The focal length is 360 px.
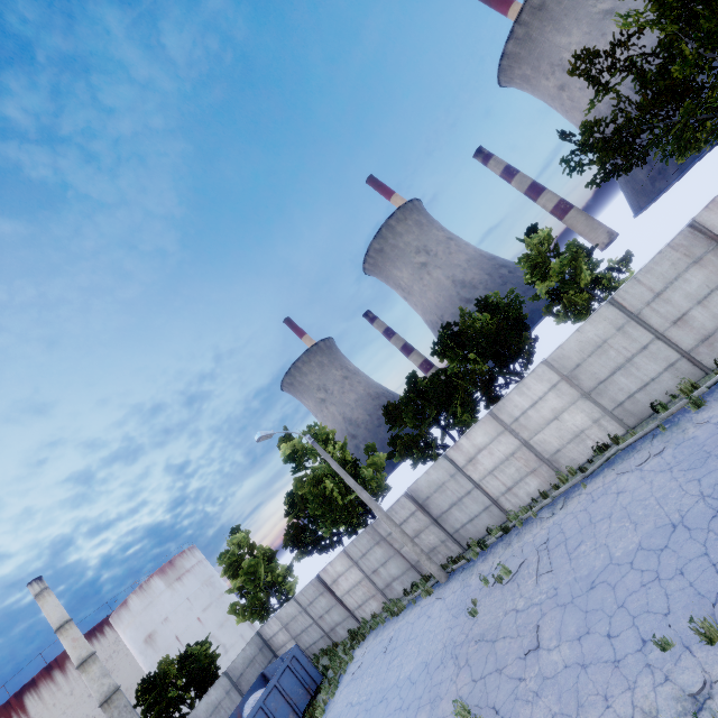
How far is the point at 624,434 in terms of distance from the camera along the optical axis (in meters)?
12.7

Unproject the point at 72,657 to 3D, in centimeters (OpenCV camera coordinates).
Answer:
(-3214, 3352, 4025)

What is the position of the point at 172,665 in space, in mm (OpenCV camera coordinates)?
(-12853, 21113, 24703)

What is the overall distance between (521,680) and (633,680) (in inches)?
114

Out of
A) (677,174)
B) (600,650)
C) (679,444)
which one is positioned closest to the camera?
(600,650)

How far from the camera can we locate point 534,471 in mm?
14375

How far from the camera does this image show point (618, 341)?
40.0ft

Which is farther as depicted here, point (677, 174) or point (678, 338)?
point (677, 174)

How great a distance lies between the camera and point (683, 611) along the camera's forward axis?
636 cm

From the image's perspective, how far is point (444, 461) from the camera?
1603 cm

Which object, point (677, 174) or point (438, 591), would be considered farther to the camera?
point (677, 174)

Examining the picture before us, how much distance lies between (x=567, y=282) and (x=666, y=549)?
464 inches

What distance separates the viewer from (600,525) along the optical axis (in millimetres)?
10102

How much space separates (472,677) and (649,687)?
514 cm

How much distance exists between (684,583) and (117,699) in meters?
56.6

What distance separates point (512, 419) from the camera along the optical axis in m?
14.4

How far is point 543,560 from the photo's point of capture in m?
11.0

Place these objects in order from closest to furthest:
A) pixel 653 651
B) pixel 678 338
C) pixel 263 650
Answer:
pixel 653 651, pixel 678 338, pixel 263 650

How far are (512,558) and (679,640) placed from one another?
22.7ft

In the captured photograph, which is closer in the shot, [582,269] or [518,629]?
[518,629]

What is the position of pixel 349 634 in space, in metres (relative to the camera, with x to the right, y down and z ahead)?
(-0.54, 15.68, 20.44)

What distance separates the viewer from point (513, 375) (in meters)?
17.6

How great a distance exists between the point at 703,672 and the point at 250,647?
1040 inches
